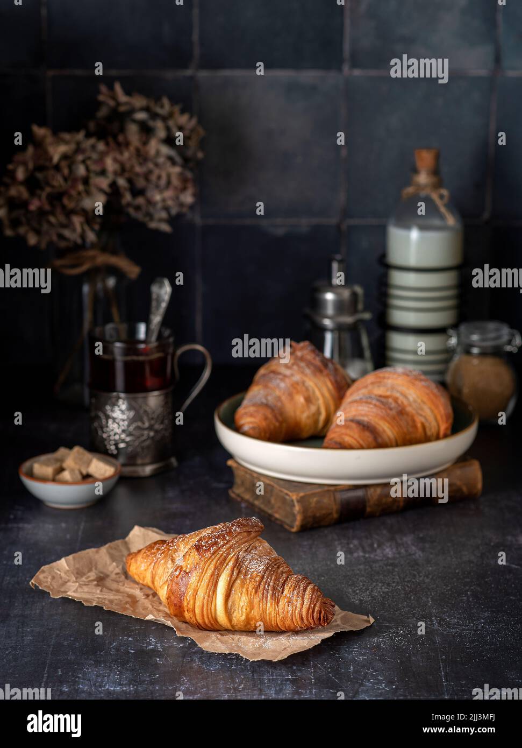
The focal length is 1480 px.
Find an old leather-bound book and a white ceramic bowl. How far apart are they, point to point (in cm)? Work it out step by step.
Old leather-bound book: pixel (345, 498), depth: about 125.7 cm
White ceramic bowl: pixel (344, 460), depth: about 125.1 cm
Difference in the image plane: about 3.2 cm
Depth difference = 125.7 - 125.1 = 0.6 cm
Total distance = sqrt(difference in the image plane^2 + depth difference^2) = sqrt(3.2^2 + 0.6^2) = 3.3 cm
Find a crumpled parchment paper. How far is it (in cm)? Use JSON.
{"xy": [147, 606], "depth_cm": 110.5}
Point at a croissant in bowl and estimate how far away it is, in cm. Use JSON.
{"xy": [390, 412], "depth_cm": 127.6}
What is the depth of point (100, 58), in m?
1.663
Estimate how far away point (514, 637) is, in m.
1.077
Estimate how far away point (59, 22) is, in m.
1.648
